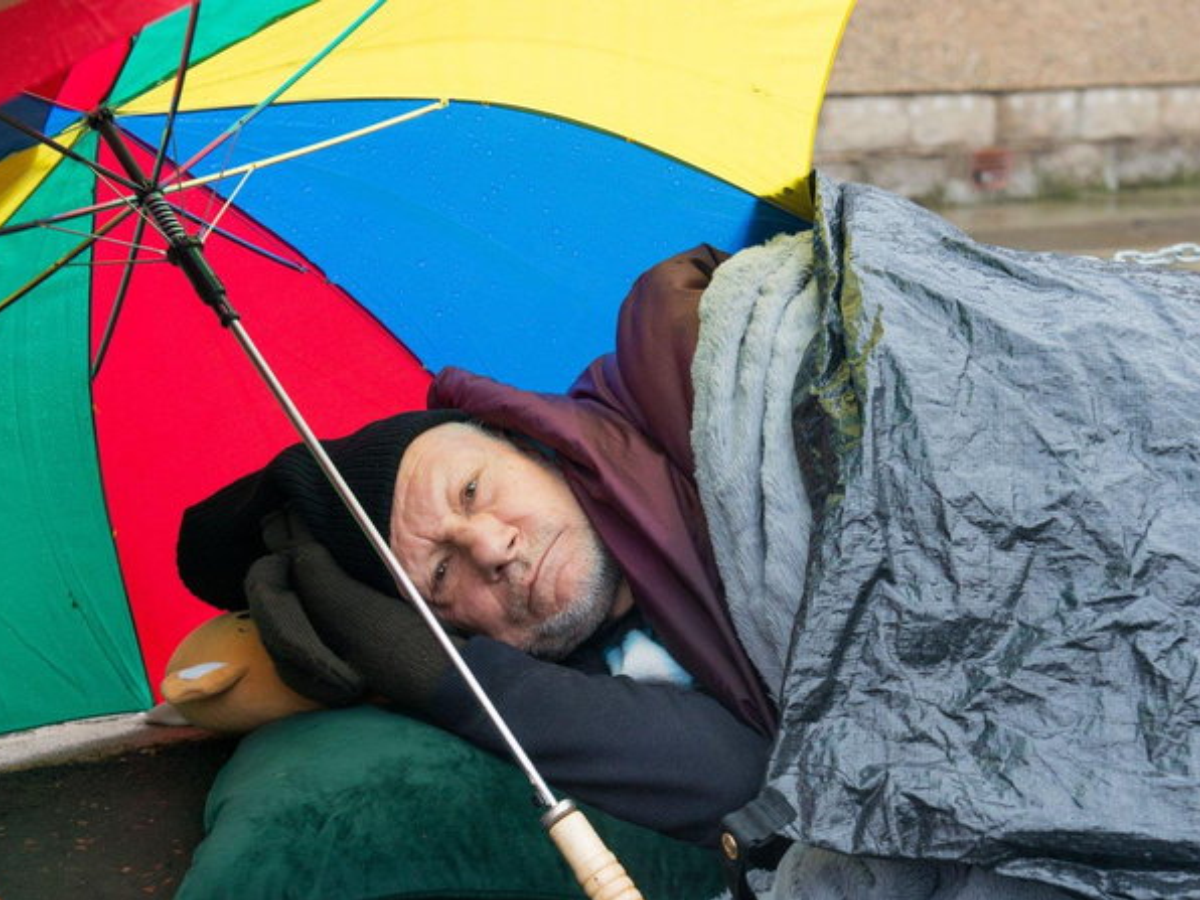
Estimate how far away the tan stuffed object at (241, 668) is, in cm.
264.8
